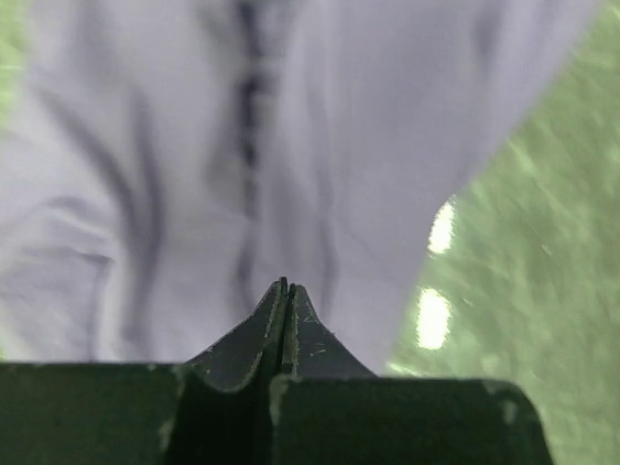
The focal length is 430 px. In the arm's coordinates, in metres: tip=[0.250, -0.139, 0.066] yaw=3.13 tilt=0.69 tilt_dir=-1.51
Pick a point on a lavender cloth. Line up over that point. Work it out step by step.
Lavender cloth: pixel (122, 240)
Spot straight below the gripper: (303, 259)
Error right in the image ≈ -0.083 m
Error up in the image ≈ 0.008 m
Image right, in the arm's axes = (cos(yaw), sin(yaw)) = (cos(3.13), sin(3.13)) = (-1.000, 0.012)
Image up, in the arm's axes = (-sin(yaw), cos(yaw)) = (-0.012, -1.000)
Move = error right × image right + error up × image up = -0.083 × (-1.000, 0.012) + 0.008 × (-0.012, -1.000) = (0.083, -0.009) m
New position = tip + move = (0.250, -0.139) + (0.083, -0.009) = (0.333, -0.148) m
Distance to move = √(0.083² + (-0.009)²) = 0.083 m
Lined up already (within 0.02 m)? 0.083 ≥ 0.02, so no
